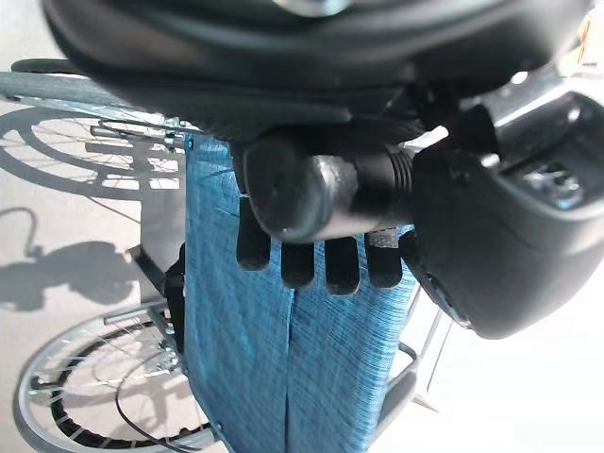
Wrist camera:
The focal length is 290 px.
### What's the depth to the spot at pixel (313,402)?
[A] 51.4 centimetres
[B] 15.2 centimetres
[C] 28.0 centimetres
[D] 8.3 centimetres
C

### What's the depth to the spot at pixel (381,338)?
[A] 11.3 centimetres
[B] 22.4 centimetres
B

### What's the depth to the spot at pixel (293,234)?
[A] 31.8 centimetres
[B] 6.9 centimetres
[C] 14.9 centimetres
B

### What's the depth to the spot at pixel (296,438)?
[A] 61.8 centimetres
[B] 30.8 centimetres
B

